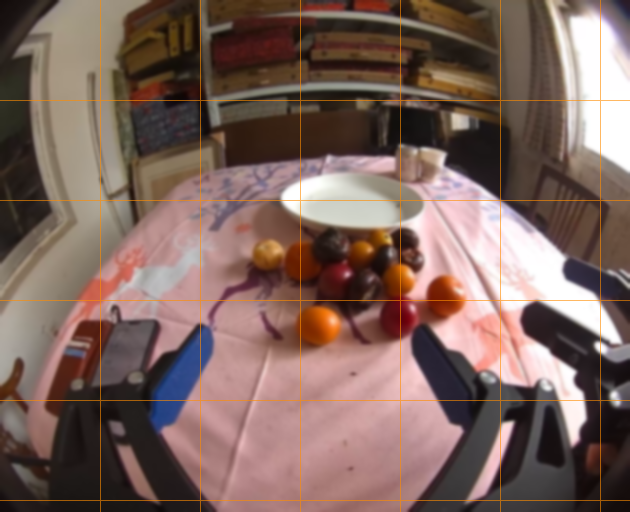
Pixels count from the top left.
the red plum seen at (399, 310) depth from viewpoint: 0.206 m.
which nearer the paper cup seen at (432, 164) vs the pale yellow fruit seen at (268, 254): The pale yellow fruit.
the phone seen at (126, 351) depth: 0.192 m.
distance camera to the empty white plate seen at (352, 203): 0.450 m.
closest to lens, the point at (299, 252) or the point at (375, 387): The point at (375, 387).
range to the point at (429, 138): 1.121 m.
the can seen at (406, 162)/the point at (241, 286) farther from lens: The can seen at (406, 162).
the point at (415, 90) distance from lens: 1.061 m.
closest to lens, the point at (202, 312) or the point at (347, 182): The point at (202, 312).
